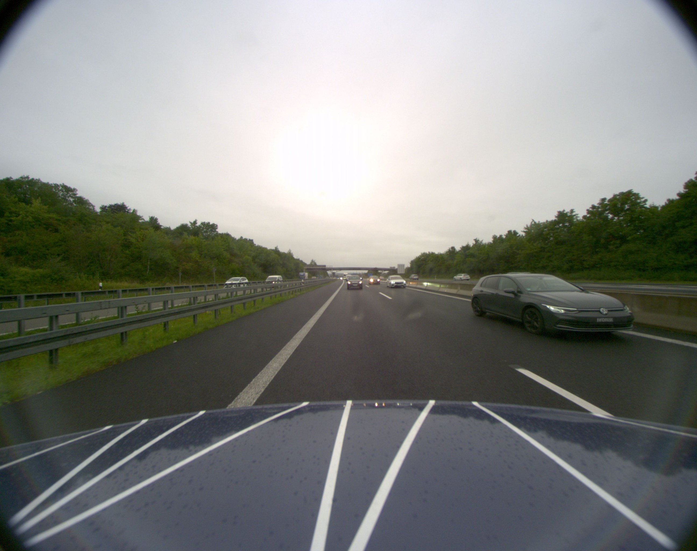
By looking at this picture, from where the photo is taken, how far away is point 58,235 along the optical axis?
123 feet

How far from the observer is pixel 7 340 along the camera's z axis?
6329mm

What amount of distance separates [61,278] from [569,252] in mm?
61960

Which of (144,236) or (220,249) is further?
(220,249)

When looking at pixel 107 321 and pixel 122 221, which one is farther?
pixel 122 221

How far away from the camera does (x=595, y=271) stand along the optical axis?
35090 millimetres

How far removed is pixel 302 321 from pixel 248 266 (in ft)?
222

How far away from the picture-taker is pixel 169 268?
4983 centimetres

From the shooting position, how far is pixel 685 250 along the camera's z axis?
27288mm

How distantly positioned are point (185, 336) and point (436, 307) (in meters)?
10.0

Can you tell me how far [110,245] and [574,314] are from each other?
178 feet

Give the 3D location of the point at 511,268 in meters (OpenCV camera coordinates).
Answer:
(34.60, -2.19, 52.47)

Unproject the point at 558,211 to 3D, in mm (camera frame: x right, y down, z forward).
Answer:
(37648, -12082, 44230)

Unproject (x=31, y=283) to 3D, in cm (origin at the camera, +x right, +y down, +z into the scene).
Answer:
(-2179, 37, 1673)

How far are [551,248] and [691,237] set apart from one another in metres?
18.1

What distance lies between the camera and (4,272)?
15725 mm

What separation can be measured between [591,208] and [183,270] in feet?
242

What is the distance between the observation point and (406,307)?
39.5 ft

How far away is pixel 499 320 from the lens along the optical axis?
7.08 m

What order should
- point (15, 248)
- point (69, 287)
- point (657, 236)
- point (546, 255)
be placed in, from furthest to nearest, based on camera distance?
1. point (546, 255)
2. point (15, 248)
3. point (657, 236)
4. point (69, 287)

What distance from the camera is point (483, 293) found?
814 centimetres

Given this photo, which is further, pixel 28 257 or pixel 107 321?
pixel 28 257

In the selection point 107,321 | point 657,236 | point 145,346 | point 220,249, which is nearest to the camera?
point 145,346
